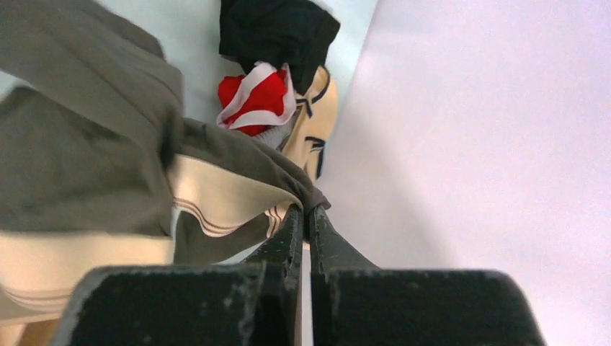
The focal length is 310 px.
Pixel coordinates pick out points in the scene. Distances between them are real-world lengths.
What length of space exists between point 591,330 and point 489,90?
0.387 m

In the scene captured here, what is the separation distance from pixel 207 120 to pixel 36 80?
0.667ft

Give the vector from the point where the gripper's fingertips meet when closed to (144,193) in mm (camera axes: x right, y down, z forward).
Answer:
(-118, -3, 75)

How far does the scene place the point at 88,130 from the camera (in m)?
0.227

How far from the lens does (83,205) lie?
0.229 metres

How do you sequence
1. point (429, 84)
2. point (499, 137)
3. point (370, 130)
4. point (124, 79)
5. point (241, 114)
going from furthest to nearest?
point (370, 130) → point (429, 84) → point (499, 137) → point (241, 114) → point (124, 79)

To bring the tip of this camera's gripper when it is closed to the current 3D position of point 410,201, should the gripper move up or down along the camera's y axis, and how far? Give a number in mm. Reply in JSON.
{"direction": "down", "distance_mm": 34}

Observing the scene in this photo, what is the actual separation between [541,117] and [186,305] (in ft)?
1.988

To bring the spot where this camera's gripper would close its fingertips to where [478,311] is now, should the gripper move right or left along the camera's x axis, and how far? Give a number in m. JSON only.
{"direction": "right", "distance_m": 0.018}

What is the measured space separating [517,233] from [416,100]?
0.946 ft

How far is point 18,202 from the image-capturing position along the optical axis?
8.76 inches

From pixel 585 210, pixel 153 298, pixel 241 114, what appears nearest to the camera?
pixel 153 298

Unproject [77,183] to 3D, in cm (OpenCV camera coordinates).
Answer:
(-17.2, 0.7, 22.8)

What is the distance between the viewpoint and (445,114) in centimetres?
56.6

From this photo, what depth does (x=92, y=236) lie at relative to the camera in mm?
234

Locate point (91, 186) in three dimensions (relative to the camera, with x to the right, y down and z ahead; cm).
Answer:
(-16.1, 0.9, 22.9)

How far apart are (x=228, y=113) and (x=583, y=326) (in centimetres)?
58.0

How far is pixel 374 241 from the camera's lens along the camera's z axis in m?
0.615

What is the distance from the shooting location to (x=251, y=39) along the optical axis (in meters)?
0.381

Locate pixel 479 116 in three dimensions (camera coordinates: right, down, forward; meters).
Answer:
(0.298, -0.101, 0.536)

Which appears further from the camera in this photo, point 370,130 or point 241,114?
point 370,130

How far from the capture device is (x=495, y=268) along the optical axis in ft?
1.647

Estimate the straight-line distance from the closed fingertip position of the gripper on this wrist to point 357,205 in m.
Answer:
0.504

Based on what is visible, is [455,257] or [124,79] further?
[455,257]

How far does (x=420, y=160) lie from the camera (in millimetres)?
582

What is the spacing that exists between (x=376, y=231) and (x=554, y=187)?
29.7 cm
